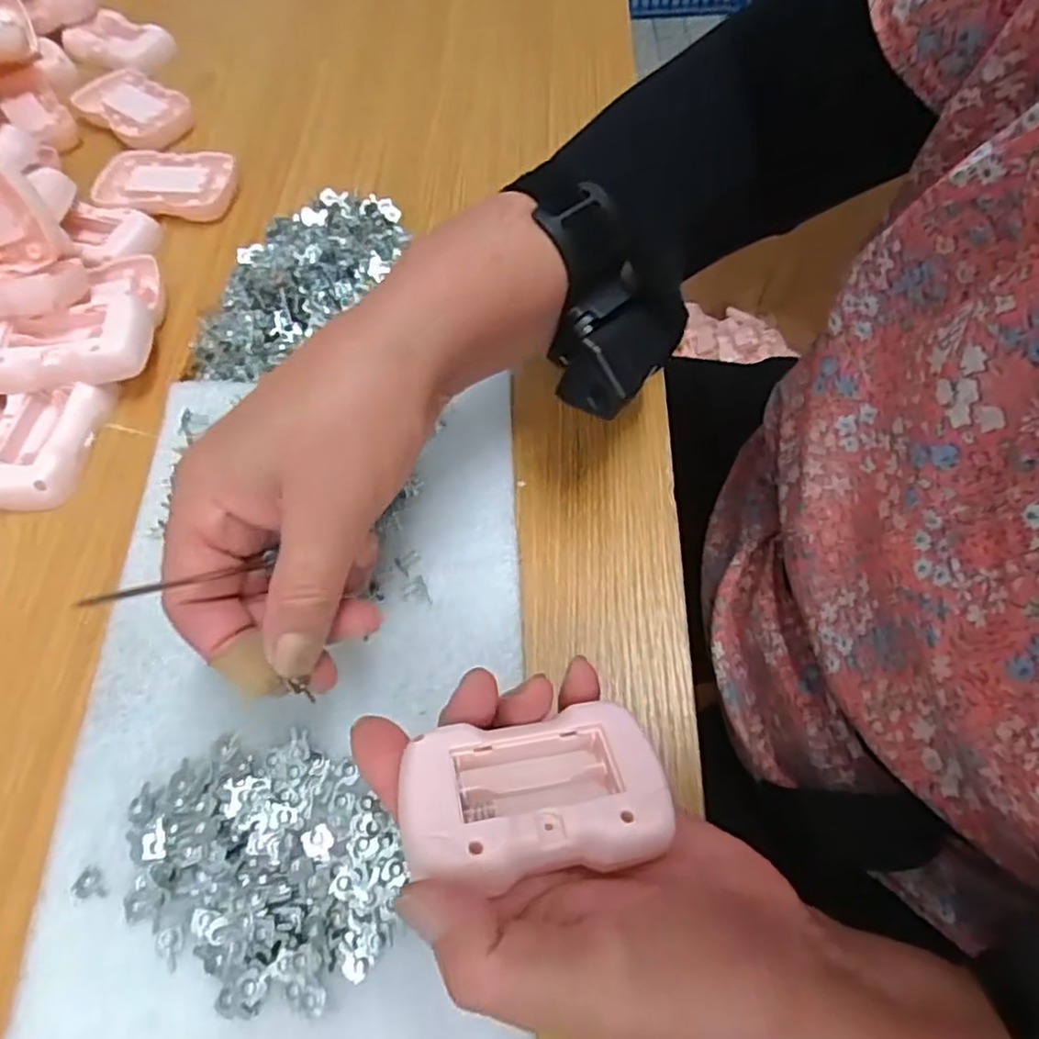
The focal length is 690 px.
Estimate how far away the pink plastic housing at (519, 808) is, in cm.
22.8
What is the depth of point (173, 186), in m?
0.450
